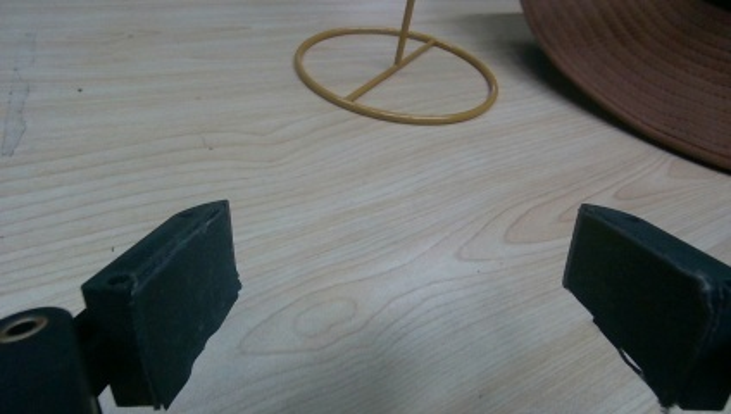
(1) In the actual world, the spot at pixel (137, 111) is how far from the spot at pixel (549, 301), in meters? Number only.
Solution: 0.246
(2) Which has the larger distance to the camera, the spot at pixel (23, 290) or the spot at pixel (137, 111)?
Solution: spot at pixel (137, 111)
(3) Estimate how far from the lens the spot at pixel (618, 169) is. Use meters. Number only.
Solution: 0.242
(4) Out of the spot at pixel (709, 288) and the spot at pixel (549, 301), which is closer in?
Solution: spot at pixel (709, 288)
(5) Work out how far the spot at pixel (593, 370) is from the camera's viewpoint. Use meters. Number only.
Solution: 0.140
